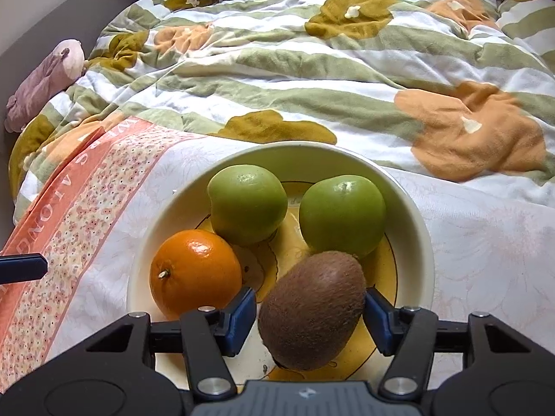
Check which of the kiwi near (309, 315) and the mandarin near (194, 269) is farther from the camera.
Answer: mandarin
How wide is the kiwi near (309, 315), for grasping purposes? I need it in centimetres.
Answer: 3.8
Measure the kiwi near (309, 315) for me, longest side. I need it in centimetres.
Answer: 5.6
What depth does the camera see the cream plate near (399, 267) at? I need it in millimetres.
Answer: 188
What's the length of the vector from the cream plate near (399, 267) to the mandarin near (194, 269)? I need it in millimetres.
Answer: 122
